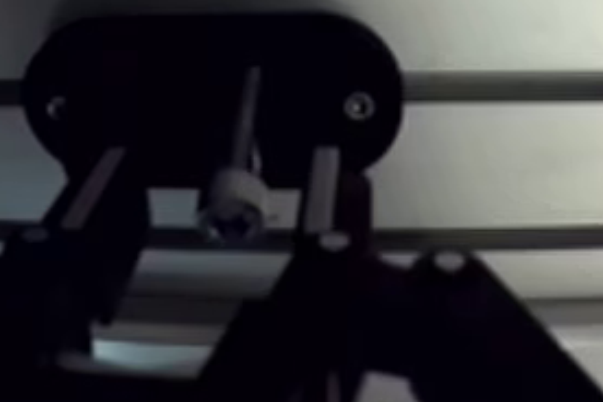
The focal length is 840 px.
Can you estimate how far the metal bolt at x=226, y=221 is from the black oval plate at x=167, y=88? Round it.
5 cm.
